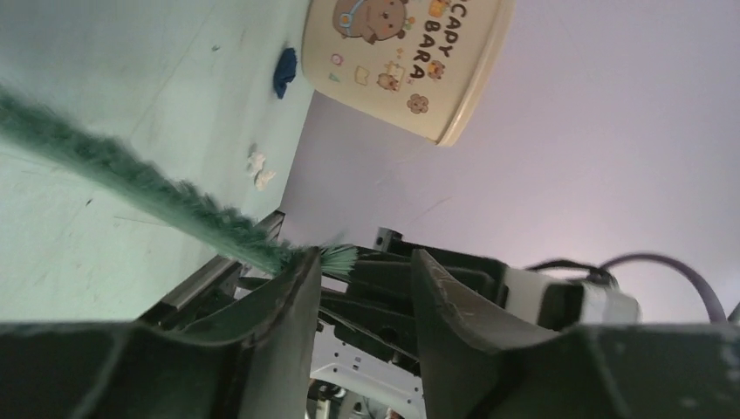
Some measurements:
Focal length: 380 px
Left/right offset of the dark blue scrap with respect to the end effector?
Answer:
Left: 104 millimetres
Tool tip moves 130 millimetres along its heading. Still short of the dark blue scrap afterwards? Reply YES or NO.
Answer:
YES
